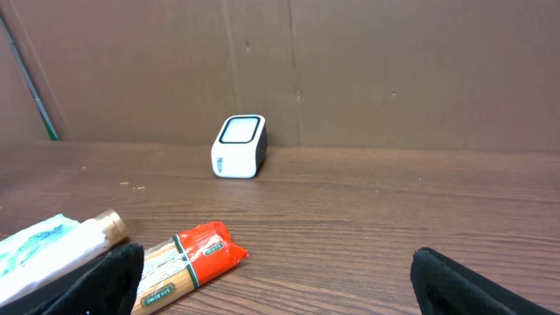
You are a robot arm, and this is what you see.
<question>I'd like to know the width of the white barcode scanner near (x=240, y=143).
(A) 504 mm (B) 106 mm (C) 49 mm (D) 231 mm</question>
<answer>B</answer>
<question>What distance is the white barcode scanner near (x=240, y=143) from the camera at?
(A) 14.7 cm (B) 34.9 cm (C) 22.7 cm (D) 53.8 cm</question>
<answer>D</answer>
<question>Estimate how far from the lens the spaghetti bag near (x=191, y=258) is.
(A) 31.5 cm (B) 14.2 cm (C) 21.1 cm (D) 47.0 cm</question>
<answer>A</answer>
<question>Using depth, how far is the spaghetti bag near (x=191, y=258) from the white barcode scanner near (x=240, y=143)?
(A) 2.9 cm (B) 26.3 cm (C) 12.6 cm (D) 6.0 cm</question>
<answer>B</answer>
